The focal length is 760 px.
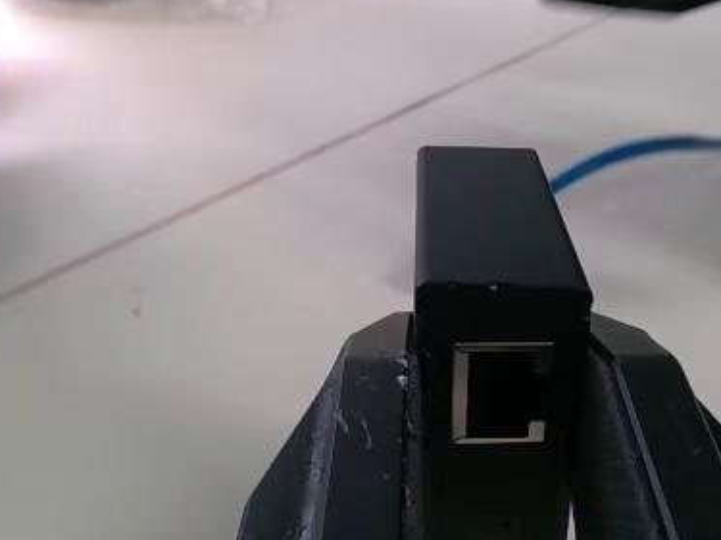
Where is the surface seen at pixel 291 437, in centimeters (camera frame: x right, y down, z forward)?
(-0.7, 1.6, 7.4)

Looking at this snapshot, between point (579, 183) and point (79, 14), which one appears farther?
point (79, 14)

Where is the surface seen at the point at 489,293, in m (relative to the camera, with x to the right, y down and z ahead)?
(0.014, 0.002, 0.080)

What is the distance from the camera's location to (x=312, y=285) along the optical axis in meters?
0.208

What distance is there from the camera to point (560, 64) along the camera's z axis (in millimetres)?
358

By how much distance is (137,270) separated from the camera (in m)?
0.216

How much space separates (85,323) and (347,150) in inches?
4.66

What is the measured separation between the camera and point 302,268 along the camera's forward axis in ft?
0.707

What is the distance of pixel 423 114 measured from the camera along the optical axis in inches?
12.13

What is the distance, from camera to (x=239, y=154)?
0.276 m

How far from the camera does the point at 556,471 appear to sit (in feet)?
0.279

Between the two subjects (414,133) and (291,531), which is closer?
(291,531)

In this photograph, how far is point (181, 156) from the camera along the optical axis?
274 mm

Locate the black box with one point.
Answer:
(497, 389)

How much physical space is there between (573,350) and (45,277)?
6.77 inches

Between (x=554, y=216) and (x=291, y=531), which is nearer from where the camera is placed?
(x=291, y=531)

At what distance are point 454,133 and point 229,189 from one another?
0.298 feet

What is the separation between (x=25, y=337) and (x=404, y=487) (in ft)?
0.505
